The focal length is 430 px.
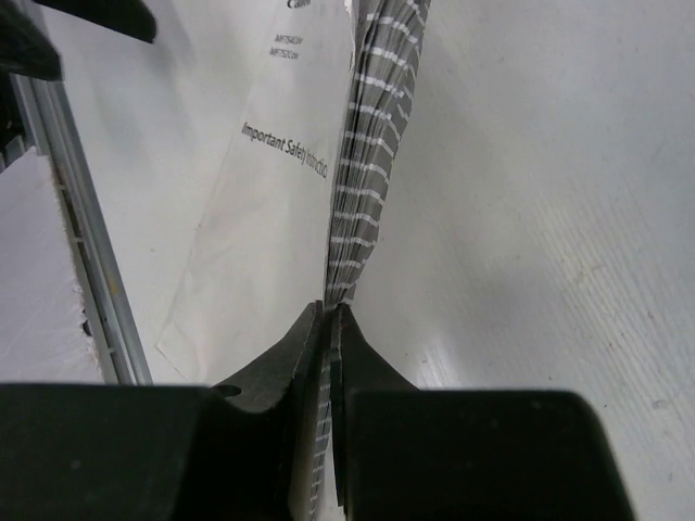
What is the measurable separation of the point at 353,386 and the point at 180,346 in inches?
9.76

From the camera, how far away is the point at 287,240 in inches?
10.34

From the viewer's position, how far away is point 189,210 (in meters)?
0.293

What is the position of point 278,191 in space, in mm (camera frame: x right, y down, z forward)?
(-43, -47, 266)

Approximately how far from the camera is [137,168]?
0.313m

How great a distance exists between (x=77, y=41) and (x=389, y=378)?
400mm

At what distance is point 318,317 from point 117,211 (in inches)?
10.25

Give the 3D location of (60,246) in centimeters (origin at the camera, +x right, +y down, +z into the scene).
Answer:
(-23.3, -1.6, 34.1)

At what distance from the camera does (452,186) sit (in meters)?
0.222

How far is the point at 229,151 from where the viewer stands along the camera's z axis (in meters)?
0.281

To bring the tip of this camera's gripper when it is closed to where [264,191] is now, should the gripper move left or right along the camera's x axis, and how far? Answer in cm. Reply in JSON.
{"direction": "left", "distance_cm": 4.6}

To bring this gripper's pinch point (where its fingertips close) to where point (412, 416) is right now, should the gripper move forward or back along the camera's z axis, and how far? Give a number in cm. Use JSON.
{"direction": "back", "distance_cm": 11.7}

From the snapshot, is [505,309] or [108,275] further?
[108,275]

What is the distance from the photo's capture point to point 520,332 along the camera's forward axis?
206 millimetres

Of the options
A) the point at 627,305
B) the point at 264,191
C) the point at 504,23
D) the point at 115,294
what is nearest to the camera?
the point at 627,305

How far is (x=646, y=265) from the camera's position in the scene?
0.609 ft

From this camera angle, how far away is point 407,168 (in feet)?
0.765

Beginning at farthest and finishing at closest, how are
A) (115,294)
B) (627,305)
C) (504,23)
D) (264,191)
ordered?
1. (115,294)
2. (264,191)
3. (504,23)
4. (627,305)

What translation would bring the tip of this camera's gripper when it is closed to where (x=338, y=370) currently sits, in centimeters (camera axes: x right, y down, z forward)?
(0.4, 0.6, -5.9)

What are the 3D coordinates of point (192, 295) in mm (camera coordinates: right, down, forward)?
(-106, 20, 290)

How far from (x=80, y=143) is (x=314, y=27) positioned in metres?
0.222

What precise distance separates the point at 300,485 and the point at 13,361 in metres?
0.407

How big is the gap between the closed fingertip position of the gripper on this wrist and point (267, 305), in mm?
126

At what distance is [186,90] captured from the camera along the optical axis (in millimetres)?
296

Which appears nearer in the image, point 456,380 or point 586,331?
point 586,331

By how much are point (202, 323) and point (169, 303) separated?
3.2 centimetres
